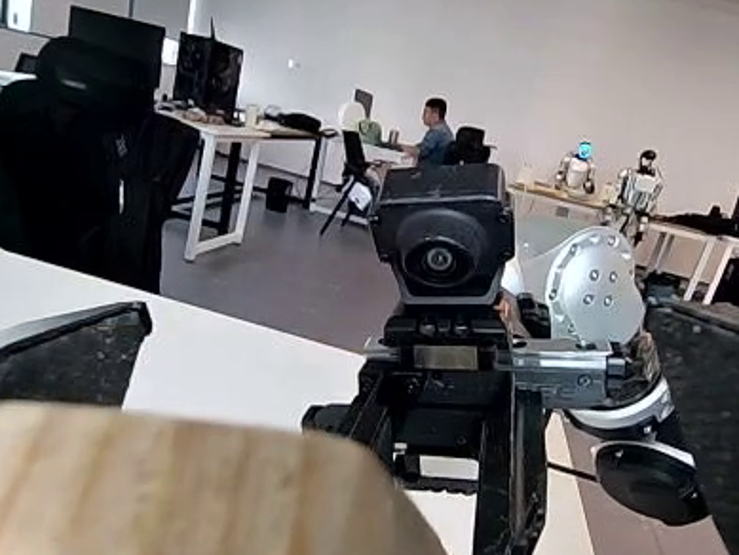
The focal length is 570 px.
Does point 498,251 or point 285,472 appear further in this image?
point 498,251

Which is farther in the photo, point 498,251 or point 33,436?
point 498,251

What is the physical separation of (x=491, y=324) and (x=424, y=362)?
2.6 cm

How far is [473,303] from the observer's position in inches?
7.53

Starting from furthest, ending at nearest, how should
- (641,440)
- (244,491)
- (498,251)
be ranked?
(641,440)
(498,251)
(244,491)

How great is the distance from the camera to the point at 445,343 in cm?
19.0

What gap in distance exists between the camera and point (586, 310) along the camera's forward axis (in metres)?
0.272

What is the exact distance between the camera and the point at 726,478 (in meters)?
0.072

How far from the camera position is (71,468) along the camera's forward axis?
5.5cm

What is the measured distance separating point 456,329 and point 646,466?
7.16 inches

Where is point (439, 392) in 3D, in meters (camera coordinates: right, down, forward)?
(0.023, 0.037, 0.185)

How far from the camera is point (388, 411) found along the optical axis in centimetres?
18.5

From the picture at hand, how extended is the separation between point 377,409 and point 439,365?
25 mm

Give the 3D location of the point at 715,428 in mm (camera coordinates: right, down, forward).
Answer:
(45, 20, 75)

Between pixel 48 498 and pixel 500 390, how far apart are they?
148 mm

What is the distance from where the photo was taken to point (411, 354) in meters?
0.190

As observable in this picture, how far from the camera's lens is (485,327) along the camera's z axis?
190 mm

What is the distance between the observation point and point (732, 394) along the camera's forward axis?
0.072 metres

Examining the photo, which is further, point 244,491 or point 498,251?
point 498,251

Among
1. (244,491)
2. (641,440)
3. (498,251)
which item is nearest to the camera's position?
(244,491)

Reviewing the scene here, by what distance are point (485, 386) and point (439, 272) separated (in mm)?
39

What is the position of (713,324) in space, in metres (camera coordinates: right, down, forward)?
(0.046, 0.006, 0.076)

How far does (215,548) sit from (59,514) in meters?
0.015
